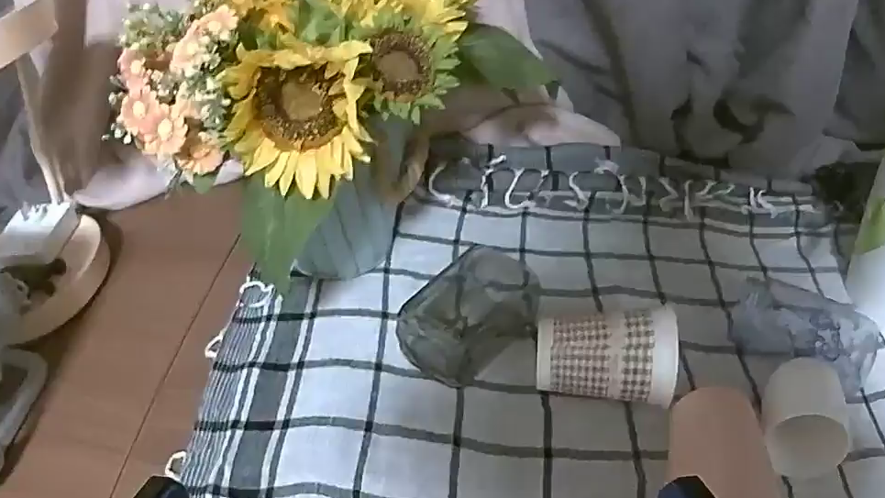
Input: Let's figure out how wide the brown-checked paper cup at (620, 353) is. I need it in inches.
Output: 2.2 in
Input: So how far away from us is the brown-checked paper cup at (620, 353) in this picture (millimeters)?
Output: 347 mm
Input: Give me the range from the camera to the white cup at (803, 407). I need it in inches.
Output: 11.8 in
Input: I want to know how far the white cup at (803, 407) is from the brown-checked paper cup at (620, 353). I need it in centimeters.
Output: 13.1 cm
